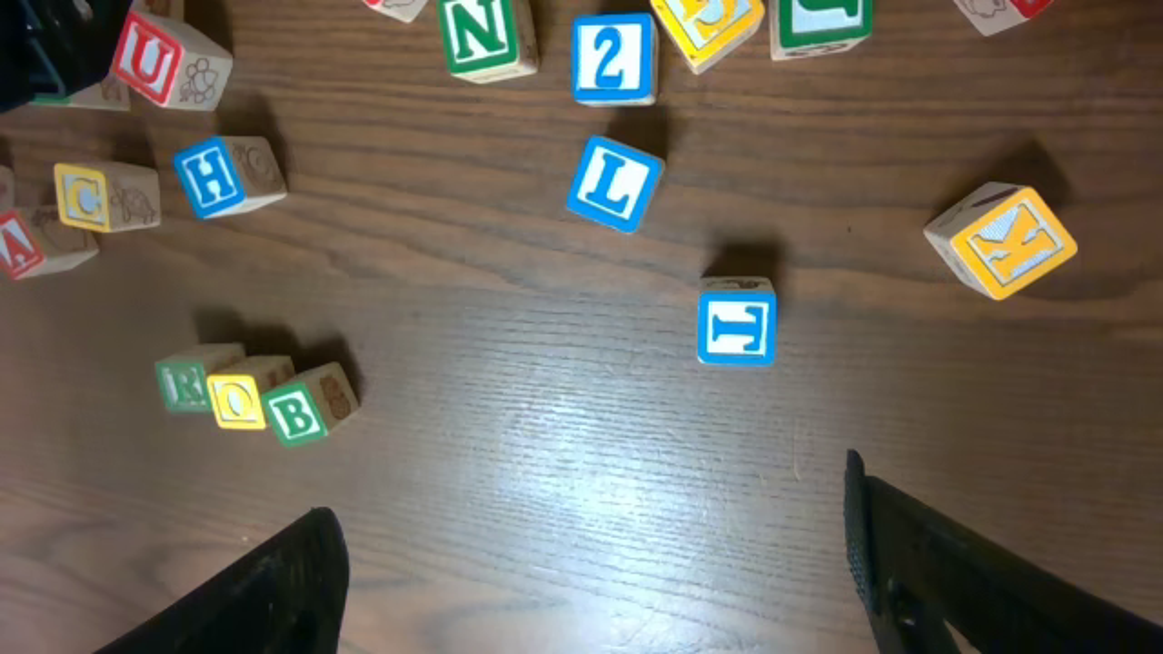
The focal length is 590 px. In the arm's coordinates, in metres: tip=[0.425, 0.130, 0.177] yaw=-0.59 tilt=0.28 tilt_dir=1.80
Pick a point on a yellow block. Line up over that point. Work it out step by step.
Yellow block: at (82, 184)
Spot straight below the gripper: (662, 308)
Offset right in the image ≈ -0.279 m
Offset up in the image ≈ 0.055 m
Image right, in the arm's axes = (cos(yaw), sin(yaw)) = (cos(-0.59), sin(-0.59)) = (0.831, -0.556)
Image up, in the arm's axes = (-sin(yaw), cos(yaw)) = (0.556, 0.831)
Move = offset right × image right + offset up × image up = -0.279 × (0.831, -0.556) + 0.055 × (0.556, 0.831) = (-0.201, 0.201) m
Goal = tip + move = (0.425, 0.130) + (-0.201, 0.201) = (0.224, 0.331) m
Length of the move = √((-0.201)² + 0.201²) = 0.284 m
Lined up before the move (within 0.02 m)? 0.284 ≥ 0.02, so no
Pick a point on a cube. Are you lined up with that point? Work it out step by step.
Cube: at (736, 298)
Spot straight below the gripper: (662, 308)
Offset right in the image ≈ 0.031 m
Offset up in the image ≈ 0.013 m
Image right, in the arm's axes = (cos(yaw), sin(yaw)) = (cos(-0.59), sin(-0.59)) = (0.831, -0.556)
Image up, in the arm's axes = (-sin(yaw), cos(yaw)) = (0.556, 0.831)
Move = offset right × image right + offset up × image up = 0.031 × (0.831, -0.556) + 0.013 × (0.556, 0.831) = (0.033, -0.006) m
Goal = tip + move = (0.425, 0.130) + (0.033, -0.006) = (0.458, 0.124) m
Length of the move = √(0.033² + (-0.006)²) = 0.034 m
Lined up (within 0.02 m)? 0.034 ≥ 0.02, so no
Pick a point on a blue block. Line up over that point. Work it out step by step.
Blue block: at (620, 171)
Spot straight below the gripper: (662, 308)
Offset right in the image ≈ -0.015 m
Offset up in the image ≈ 0.061 m
Image right, in the arm's axes = (cos(yaw), sin(yaw)) = (cos(-0.59), sin(-0.59)) = (0.831, -0.556)
Image up, in the arm's axes = (-sin(yaw), cos(yaw)) = (0.556, 0.831)
Move = offset right × image right + offset up × image up = -0.015 × (0.831, -0.556) + 0.061 × (0.556, 0.831) = (0.021, 0.059) m
Goal = tip + move = (0.425, 0.130) + (0.021, 0.059) = (0.446, 0.189) m
Length of the move = √(0.021² + 0.059²) = 0.063 m
Lined up before the move (within 0.02 m)? 0.063 ≥ 0.02, so no
